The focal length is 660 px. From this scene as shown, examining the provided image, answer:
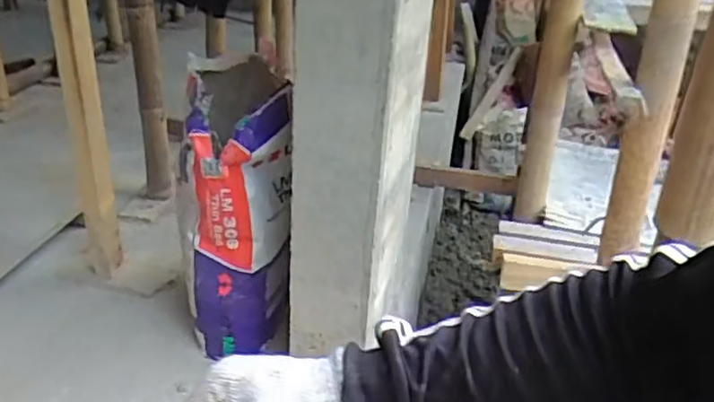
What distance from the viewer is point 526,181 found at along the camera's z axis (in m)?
1.906

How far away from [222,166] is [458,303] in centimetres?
176.3

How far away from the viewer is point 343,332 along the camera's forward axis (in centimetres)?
128.6

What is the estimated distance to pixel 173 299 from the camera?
1652 millimetres

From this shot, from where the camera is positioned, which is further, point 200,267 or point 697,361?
point 200,267

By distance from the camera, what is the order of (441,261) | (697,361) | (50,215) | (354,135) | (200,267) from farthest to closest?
(441,261), (50,215), (200,267), (354,135), (697,361)

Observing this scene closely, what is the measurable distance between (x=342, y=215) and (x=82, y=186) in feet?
2.515

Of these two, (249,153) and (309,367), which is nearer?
(309,367)

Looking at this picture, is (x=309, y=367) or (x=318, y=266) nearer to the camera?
(x=309, y=367)

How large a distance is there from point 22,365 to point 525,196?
136.0 centimetres

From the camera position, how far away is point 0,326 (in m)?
1.509

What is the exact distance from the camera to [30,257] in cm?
165.1

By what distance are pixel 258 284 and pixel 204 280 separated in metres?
0.115

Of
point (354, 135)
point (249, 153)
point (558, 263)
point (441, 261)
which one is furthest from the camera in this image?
point (441, 261)

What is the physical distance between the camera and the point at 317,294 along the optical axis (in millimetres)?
1264

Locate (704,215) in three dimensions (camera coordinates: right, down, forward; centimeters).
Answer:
(34.1, 1.5, 65.0)

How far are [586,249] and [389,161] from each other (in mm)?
676

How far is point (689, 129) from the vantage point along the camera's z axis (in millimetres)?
630

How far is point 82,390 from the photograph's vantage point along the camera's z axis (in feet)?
4.525

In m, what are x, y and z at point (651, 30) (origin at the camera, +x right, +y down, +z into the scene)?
(0.535, -0.310, 1.201)

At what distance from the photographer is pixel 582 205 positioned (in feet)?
5.893

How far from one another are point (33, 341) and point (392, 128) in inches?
38.83

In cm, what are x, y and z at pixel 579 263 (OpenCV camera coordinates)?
(52.1, 14.6, 154.7)
